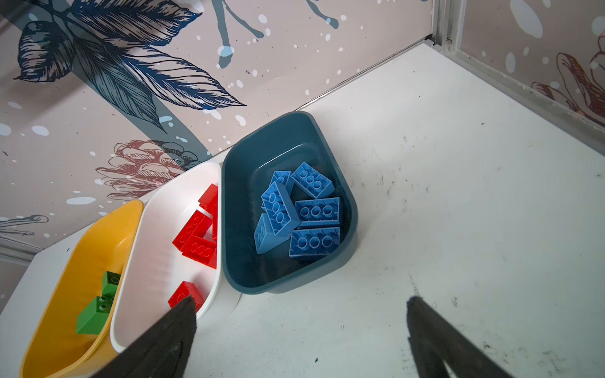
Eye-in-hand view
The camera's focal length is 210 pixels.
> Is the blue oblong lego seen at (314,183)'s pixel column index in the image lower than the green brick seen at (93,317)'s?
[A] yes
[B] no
B
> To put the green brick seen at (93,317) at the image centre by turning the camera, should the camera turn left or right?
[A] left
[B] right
A
